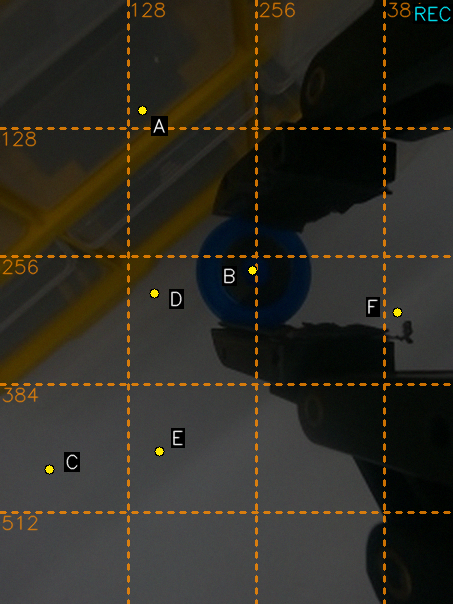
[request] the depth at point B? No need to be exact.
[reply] 3 in
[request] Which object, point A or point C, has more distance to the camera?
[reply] point C
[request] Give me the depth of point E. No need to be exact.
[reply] 11 in
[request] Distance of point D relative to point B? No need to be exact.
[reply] 9 in
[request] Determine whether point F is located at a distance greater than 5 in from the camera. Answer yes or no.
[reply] yes
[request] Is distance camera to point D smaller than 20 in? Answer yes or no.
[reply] yes
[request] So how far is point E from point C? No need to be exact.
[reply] 3 in
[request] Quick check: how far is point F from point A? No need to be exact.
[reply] 8 in
